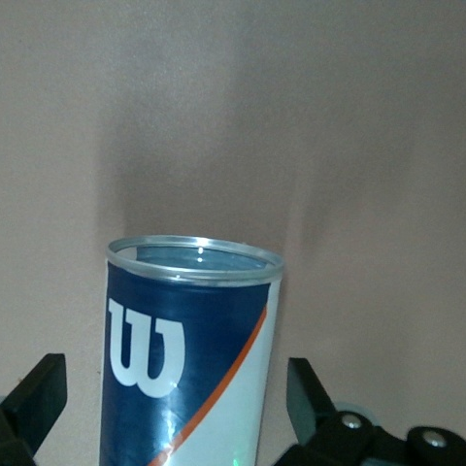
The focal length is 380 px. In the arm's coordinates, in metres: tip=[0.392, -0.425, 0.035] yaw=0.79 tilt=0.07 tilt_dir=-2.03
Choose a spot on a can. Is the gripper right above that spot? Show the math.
Can: at (187, 349)
Spot straight below the gripper: (177, 379)
Offset right in the image ≈ 0.009 m
Offset up in the image ≈ 0.027 m
Image right, in the arm's axes = (cos(yaw), sin(yaw)) = (cos(0.79), sin(0.79)) = (0.704, 0.710)
Image up, in the arm's axes = (-sin(yaw), cos(yaw)) = (-0.710, 0.704)
Move = offset right × image right + offset up × image up = 0.009 × (0.704, 0.710) + 0.027 × (-0.710, 0.704) = (-0.013, 0.025) m
Goal = tip + move = (0.392, -0.425) + (-0.013, 0.025) = (0.379, -0.400) m
Length of the move = √((-0.013)² + 0.025²) = 0.028 m
Lined up (within 0.02 m)? 0.028 ≥ 0.02, so no
